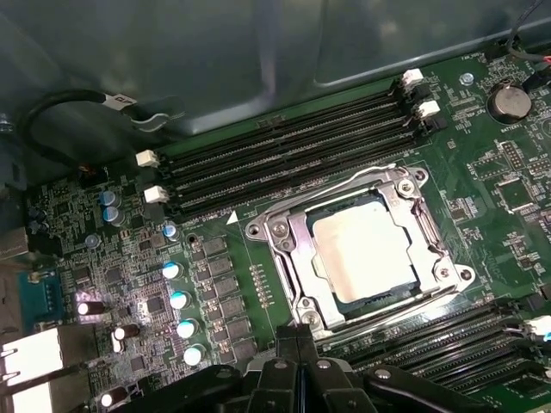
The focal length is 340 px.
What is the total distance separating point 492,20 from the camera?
18.5 centimetres

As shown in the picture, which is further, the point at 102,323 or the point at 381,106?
the point at 381,106

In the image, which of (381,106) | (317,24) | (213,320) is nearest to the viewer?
(317,24)

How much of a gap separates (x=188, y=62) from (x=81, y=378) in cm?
15.0

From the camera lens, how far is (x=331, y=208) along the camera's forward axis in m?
0.178

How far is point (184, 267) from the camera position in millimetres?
174

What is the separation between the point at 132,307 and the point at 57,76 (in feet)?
0.355

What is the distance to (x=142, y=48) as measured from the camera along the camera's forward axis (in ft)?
0.430

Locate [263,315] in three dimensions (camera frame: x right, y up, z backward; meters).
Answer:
(-0.005, -0.052, -0.168)

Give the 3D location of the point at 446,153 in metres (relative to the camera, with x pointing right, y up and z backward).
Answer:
(0.096, 0.031, -0.188)

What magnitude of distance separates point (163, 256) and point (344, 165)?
0.352ft

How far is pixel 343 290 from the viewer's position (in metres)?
0.163

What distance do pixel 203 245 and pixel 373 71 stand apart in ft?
0.443

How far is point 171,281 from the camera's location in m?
0.172

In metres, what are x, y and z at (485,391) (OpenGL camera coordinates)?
(0.094, -0.080, -0.150)

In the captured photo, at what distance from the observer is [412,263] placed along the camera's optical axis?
0.166 metres

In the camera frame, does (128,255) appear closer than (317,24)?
No

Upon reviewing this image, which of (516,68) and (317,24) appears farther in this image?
(516,68)

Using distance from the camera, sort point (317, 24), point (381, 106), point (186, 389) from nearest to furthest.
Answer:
1. point (186, 389)
2. point (317, 24)
3. point (381, 106)

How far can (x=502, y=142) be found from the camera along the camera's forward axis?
0.623ft

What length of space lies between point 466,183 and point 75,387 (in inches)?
8.51

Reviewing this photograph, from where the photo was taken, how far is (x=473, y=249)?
0.175 meters

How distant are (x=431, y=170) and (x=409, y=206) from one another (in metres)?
0.028
